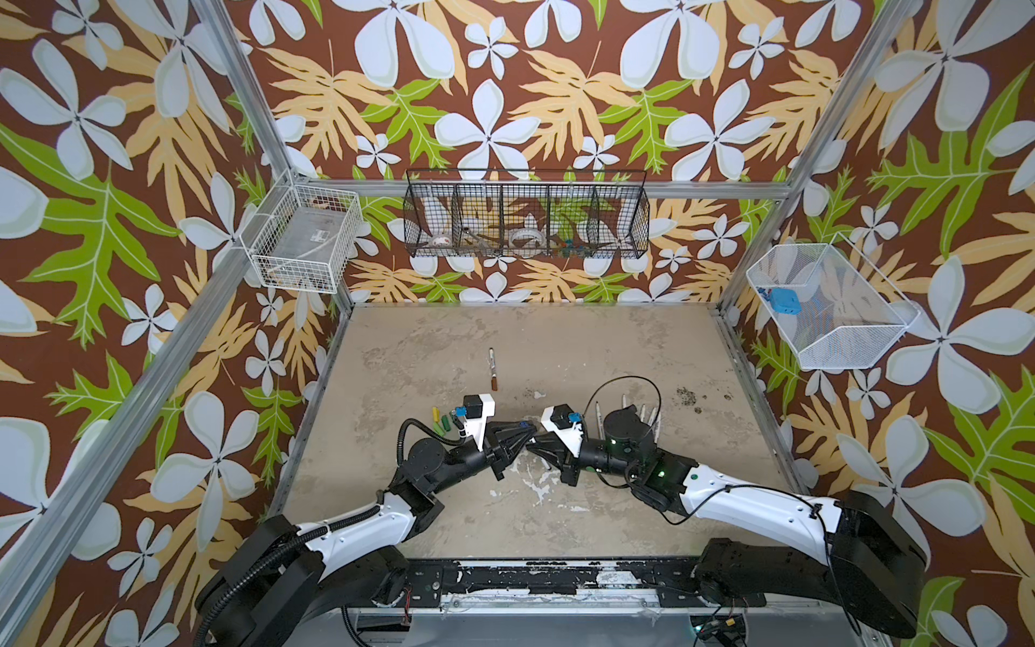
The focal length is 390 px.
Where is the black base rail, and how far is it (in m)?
(620, 583), 0.766 m
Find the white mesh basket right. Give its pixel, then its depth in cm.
(850, 317), 78.7 cm
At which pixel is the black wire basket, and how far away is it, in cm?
(503, 212), 98.3 cm
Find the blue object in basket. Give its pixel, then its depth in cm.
(784, 300), 87.3 cm
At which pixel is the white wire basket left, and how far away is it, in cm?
(304, 239), 86.9 cm
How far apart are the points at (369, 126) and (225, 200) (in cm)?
32.3
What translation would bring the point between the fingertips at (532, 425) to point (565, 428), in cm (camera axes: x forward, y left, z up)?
-7.9, -5.0, 1.0
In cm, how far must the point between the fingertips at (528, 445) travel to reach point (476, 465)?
11.5
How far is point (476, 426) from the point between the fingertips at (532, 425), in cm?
11.5
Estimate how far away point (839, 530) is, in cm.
44.4
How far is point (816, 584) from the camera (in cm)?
49.1
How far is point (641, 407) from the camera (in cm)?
100.1
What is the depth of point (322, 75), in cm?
77.7
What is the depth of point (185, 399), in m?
0.646
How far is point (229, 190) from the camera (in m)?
0.755
